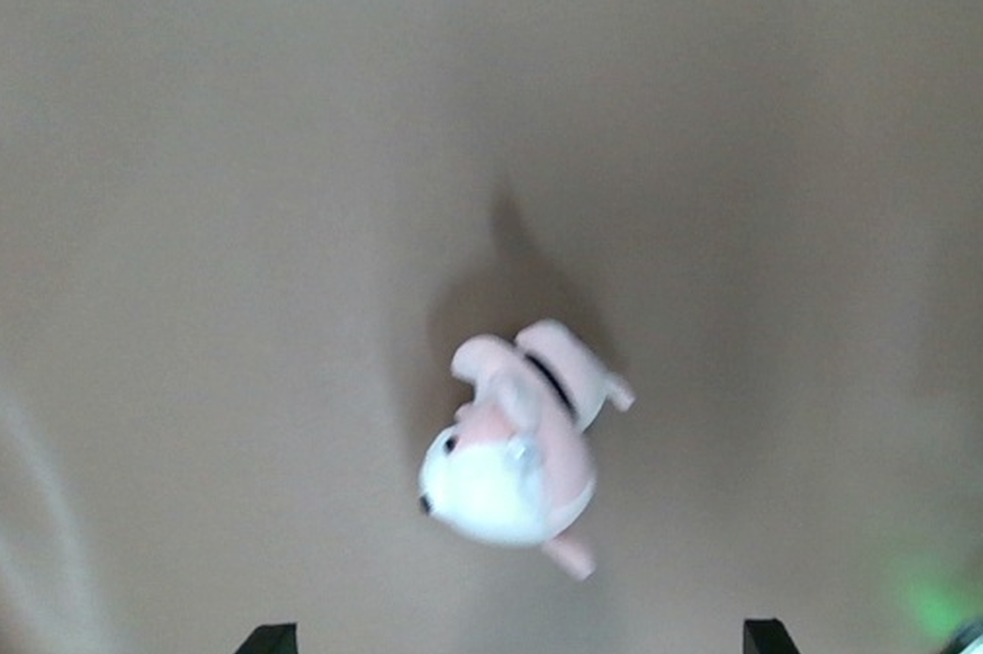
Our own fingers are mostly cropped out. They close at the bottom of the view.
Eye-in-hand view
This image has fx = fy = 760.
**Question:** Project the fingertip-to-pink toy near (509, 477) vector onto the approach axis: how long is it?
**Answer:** 304 mm

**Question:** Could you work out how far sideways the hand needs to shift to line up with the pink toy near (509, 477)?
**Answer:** left 25 mm

